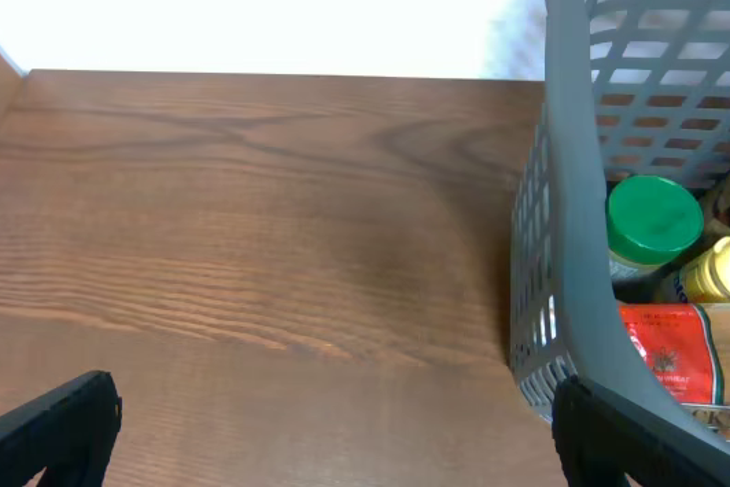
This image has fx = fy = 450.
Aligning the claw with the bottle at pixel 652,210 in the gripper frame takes 24.1 cm right and 5.4 cm down.
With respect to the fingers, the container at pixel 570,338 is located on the right.
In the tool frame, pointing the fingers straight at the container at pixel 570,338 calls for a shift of 8.0 cm right and 2.2 cm down.
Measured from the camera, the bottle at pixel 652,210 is 33.4 cm away.
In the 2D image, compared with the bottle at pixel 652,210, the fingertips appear lower.
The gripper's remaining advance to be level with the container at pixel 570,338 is 4.8 cm.
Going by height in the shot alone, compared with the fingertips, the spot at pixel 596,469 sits lower.
